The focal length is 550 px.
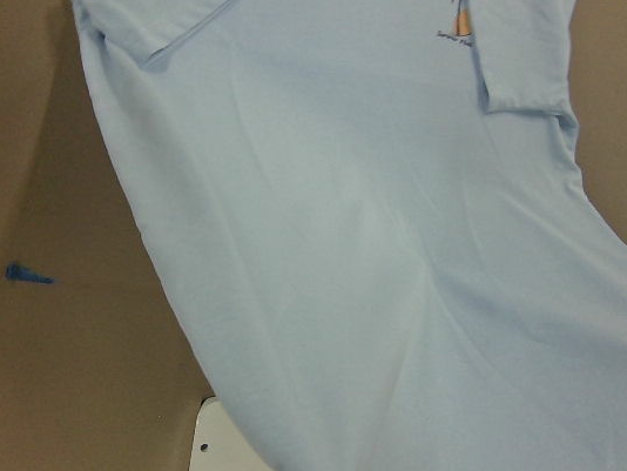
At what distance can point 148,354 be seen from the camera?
0.435 m

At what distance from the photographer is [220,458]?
17.79 inches

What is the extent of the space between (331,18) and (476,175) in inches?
7.94

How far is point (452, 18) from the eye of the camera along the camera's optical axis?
1.743ft

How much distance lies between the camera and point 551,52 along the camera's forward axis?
576mm

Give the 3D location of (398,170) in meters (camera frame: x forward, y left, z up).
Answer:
(0.500, -0.077, 0.059)

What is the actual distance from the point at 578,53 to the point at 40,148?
0.537 meters

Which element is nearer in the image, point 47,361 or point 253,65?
point 47,361

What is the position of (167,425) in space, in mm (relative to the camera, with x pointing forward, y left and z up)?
(443, 120, -156)

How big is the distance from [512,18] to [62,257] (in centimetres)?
47.9

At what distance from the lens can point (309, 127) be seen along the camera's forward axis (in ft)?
1.532

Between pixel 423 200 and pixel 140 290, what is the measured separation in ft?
0.859

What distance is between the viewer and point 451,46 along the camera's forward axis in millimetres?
531

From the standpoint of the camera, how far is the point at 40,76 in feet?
1.316

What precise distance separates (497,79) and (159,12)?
32.9 cm

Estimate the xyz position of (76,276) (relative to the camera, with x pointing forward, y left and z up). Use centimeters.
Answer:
(41.4, 18.2, -3.2)

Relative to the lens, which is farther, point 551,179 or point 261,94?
point 551,179

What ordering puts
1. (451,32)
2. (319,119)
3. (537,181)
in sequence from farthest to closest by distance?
(537,181), (451,32), (319,119)

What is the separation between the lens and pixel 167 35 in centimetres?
42.3

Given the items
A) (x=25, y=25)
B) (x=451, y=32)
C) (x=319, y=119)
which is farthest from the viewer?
(x=451, y=32)

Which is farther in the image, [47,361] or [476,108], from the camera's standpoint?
[476,108]

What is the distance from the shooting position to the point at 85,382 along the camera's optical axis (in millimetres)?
419

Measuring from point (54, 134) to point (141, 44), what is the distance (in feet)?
0.311
